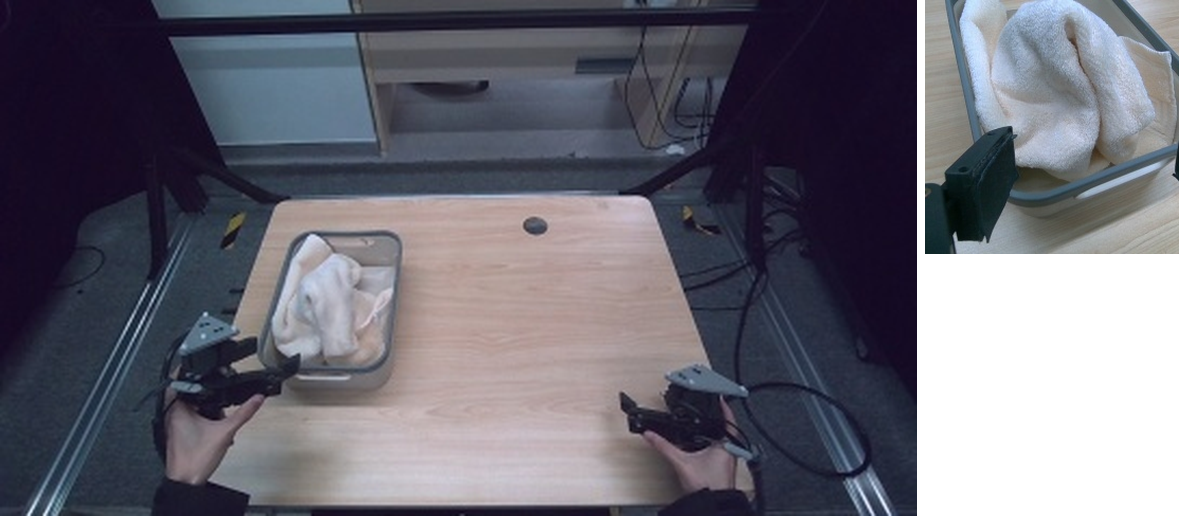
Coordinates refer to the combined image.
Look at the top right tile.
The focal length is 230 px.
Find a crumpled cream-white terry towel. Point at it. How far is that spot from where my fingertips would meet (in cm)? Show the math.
Where the fingertips would meet: at (1093, 140), depth ≈ 11.2 cm
Crumpled cream-white terry towel: at (1060, 79), depth ≈ 16.8 cm
Ahead = object depth - fingertip depth = 16.8 - 11.2 = 5.6 cm
Right of the fingertips ≈ -1.9 cm
Down from the fingertips ≈ -4.1 cm
Straight-line distance = √(ahead² + right² + down²) = √(5.6² + (-1.9)² + (-4.1)²) = 7.2 cm
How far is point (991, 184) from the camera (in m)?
0.075
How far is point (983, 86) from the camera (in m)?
0.183
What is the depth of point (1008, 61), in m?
0.193
